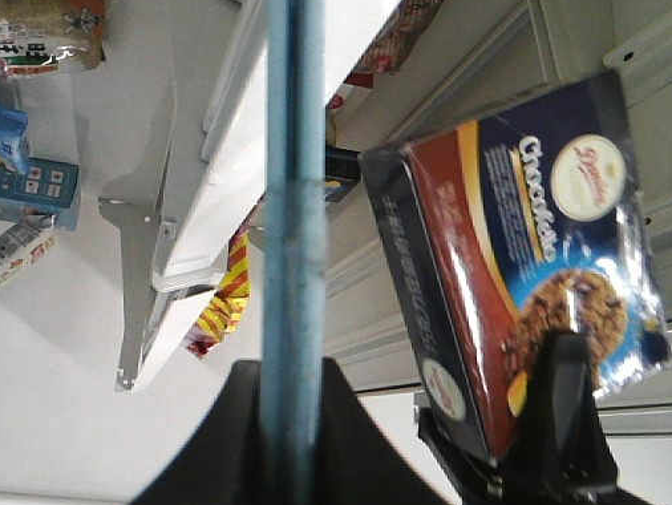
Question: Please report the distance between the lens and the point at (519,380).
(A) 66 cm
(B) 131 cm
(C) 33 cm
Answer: C

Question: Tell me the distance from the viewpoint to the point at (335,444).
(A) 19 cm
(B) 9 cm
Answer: B

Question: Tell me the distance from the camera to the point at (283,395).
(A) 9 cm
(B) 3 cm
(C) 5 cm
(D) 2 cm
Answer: A

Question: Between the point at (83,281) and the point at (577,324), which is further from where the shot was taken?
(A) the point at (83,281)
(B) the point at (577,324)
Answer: A

